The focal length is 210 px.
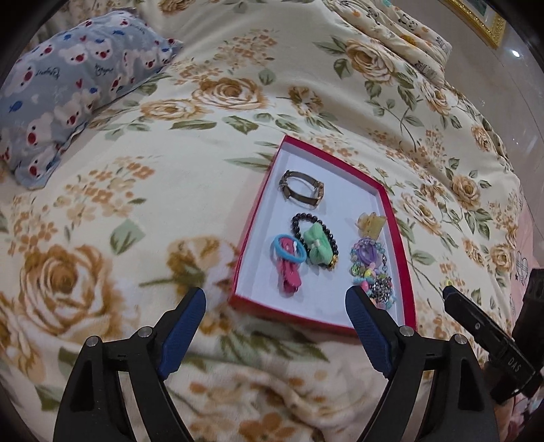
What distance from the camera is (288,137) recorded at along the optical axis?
13.12 inches

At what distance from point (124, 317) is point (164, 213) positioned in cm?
12.6

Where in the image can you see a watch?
[302,189]

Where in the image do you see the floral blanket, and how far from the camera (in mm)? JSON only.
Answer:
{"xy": [135, 190], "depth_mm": 223}

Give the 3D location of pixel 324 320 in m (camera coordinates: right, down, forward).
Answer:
(0.048, 0.086, 0.189)

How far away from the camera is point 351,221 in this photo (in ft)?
0.969

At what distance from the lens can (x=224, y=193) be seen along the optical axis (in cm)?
24.5

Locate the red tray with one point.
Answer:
(253,217)

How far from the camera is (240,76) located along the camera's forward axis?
16.39 inches

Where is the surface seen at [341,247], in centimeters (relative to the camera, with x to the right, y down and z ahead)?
(8.4, 1.8, 25.6)

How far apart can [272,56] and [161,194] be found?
0.454 metres

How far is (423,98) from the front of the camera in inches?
16.96

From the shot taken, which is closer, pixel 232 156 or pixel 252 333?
pixel 252 333

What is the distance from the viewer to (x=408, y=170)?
50.6 centimetres

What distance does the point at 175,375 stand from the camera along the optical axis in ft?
0.380

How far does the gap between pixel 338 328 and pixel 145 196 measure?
260mm

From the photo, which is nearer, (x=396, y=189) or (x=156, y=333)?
(x=156, y=333)

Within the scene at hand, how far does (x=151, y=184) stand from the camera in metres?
0.235

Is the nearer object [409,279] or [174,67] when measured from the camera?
[409,279]

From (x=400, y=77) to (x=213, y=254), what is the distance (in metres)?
0.683

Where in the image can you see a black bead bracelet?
[296, 226]
